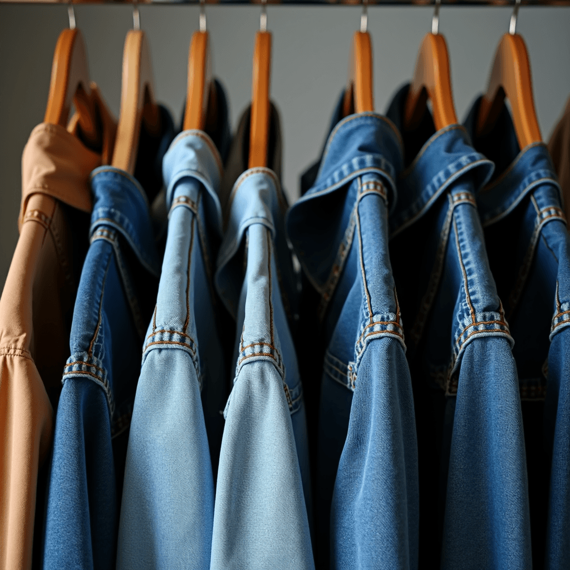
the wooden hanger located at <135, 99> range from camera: 92.6 cm
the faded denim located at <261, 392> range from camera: 70.1 cm
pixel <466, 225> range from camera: 79.0 cm
